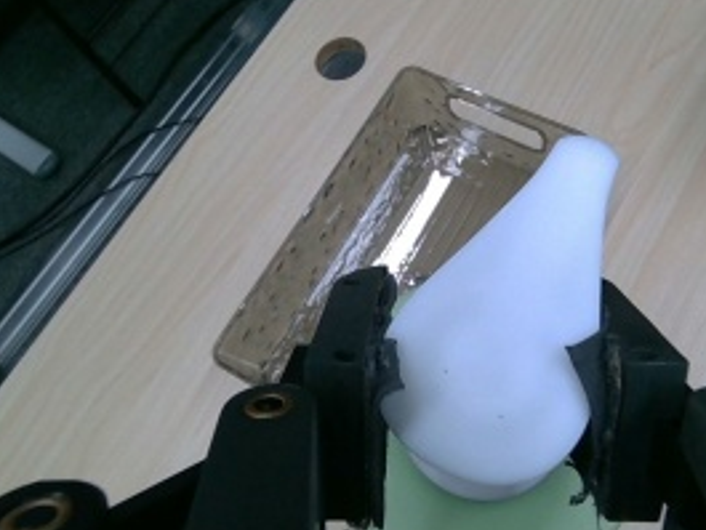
Relative to the camera, the spot at pixel (x=350, y=155) sits at a depth of 43.1 centimeters.
In camera coordinates, the spot at pixel (x=678, y=179) has a depth of 43.8 centimeters.
Of the spot at pixel (x=150, y=118) and the spot at pixel (x=448, y=126), the one with the larger depth is the spot at pixel (x=150, y=118).
Relative to the camera, the spot at pixel (x=478, y=134) sits at a depth of 47.0 centimeters.
The spot at pixel (x=568, y=430) lies at roughly 8.4 centimeters from the camera.
From where the picture was taken, the spot at pixel (x=400, y=257) is about 47.0 centimeters away.
